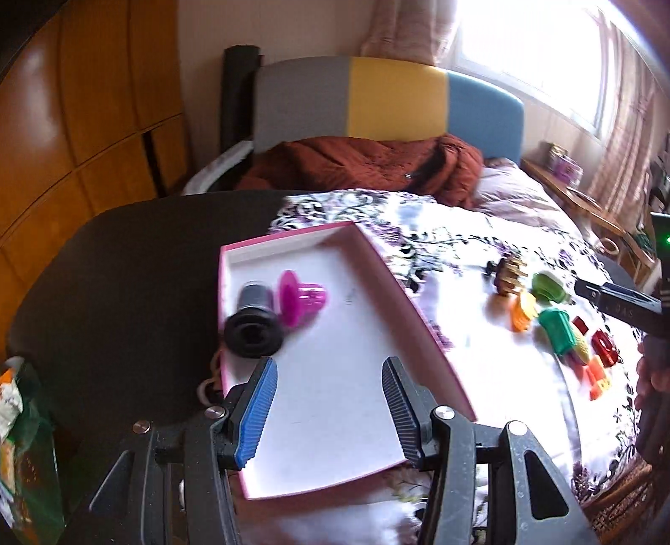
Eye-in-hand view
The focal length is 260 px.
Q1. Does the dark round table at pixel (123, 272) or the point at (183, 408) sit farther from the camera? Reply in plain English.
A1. The dark round table at pixel (123, 272).

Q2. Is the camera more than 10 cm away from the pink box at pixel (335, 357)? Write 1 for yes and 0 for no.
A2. 1

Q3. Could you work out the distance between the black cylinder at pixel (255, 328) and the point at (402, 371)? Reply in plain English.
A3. approx 15.9 cm

